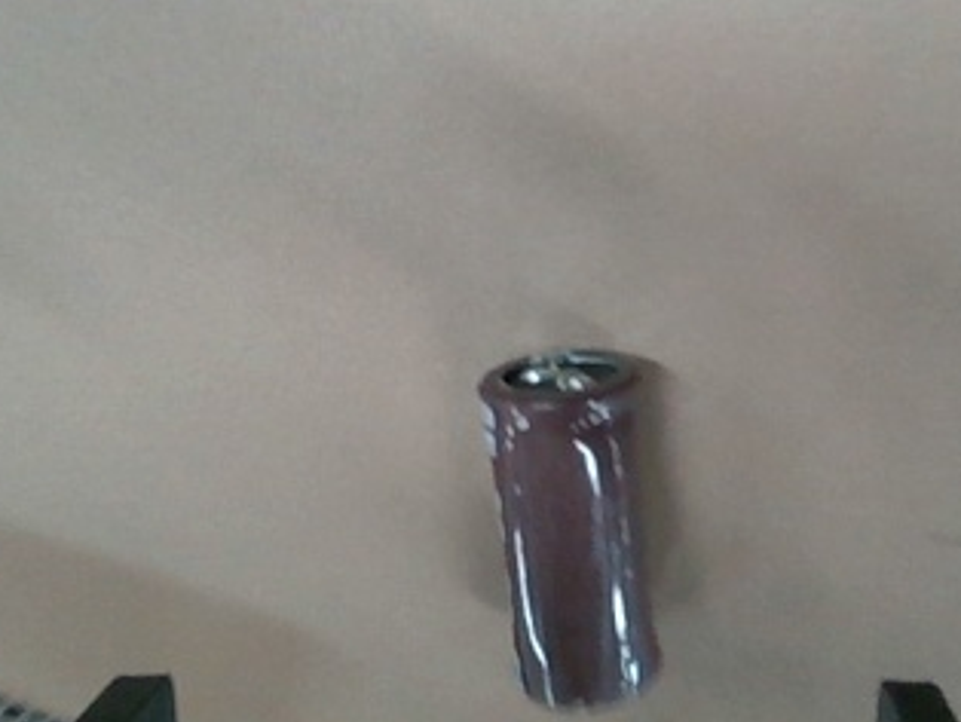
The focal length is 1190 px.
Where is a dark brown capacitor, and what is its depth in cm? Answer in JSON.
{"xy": [576, 530], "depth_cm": 21.3}
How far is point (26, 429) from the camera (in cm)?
25.6
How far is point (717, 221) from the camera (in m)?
0.219
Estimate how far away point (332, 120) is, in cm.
22.7
